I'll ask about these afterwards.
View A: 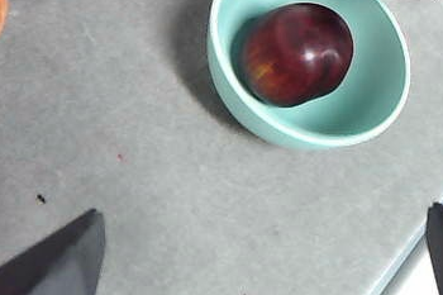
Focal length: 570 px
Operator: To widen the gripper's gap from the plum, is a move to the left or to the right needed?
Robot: left
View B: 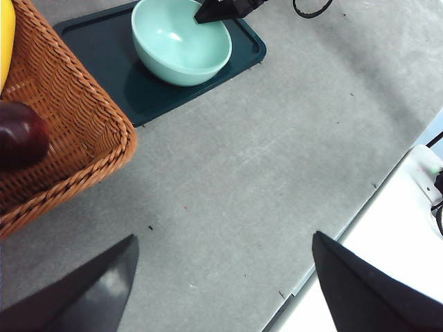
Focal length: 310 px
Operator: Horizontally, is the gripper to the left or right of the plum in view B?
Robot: right
